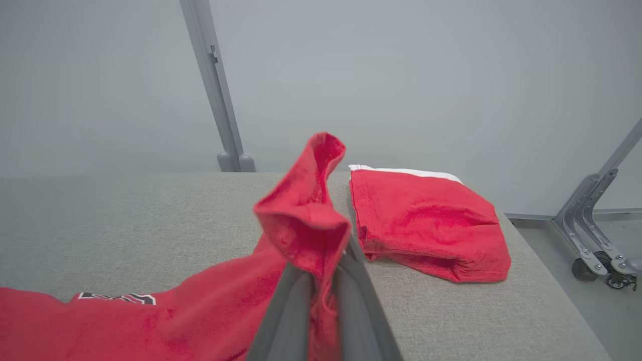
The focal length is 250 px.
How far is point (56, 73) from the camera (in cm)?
57.5
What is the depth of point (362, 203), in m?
0.293
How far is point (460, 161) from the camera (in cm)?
64.4
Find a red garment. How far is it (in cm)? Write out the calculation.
Pixel: (427, 222)
Edge pixels: (356, 218), (503, 236)
Size in pixels = sqrt((503 - 356)^2 + (236 - 218)^2) = 148 px
Actual size: about 15.4 cm
Distance from the camera = focal length * actual size / size in pixels = 250 * 15.4 / 148 = 26.0 cm
